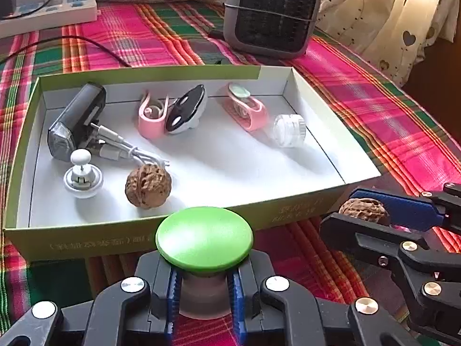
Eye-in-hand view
Which side edge, left or right, could the open box at (x=88, y=241) reach only after the longer sideways trip?
=> right
Which of the walnut or the green-capped knob could the wrist camera touch with a longer straight move?
=> the walnut
With one ping from a sonar on the camera, would it pick up the echo off the walnut after the one off the green-capped knob?
=> yes
